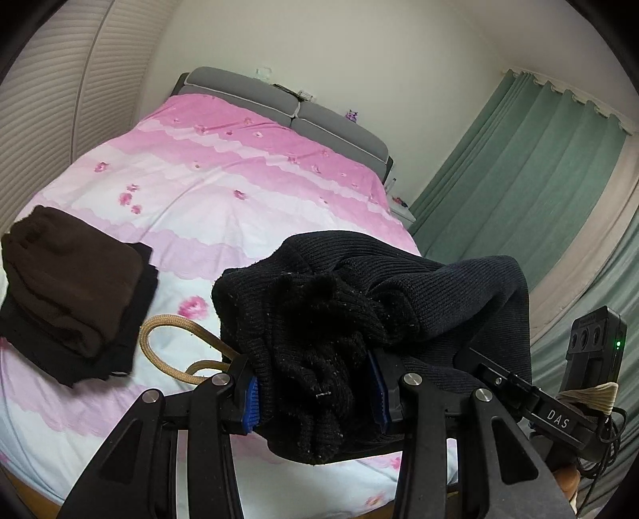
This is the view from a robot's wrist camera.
1. If I drew a straight line from the pants @ 319,331 to the tan drawstring @ 143,340, how long would it be? No need to be exact.
Around 10 cm, point to point.
2. Guess how far the point at 333,71 is from the lens. No need to be exact.
That's 148 cm.
3. The point at 337,139 — depth? No need to be exact.
167 cm.
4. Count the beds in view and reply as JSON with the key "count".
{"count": 1}
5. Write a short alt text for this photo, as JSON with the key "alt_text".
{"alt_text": "A black gripper holds a dark knitted garment with a tan cord above a bed with pink and white floral bedding."}
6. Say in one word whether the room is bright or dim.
Bright
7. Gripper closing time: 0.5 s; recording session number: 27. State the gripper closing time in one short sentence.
The gripper closing time is 0.5 s.
